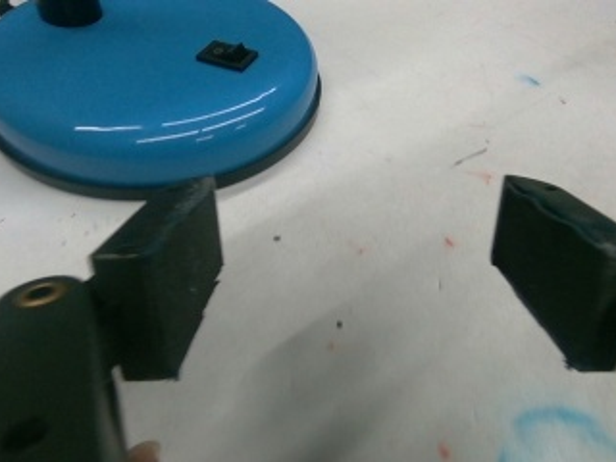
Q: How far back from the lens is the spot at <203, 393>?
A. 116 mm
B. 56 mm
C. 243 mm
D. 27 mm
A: A
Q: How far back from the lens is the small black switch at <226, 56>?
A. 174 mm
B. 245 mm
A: A
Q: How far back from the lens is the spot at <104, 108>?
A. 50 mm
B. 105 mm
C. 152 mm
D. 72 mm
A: C
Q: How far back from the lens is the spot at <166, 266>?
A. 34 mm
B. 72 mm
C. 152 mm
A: B
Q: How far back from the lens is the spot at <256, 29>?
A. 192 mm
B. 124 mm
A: A
